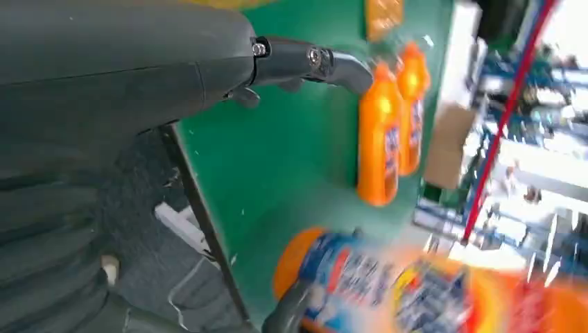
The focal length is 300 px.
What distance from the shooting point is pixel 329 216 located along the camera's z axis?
587mm

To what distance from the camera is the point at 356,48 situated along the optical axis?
47.9cm

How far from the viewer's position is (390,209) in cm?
86.4

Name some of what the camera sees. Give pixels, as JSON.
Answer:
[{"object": "held bottle", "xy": [416, 284]}]

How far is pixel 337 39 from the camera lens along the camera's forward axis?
438mm

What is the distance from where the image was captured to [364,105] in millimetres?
521

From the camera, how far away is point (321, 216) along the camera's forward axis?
0.565 meters
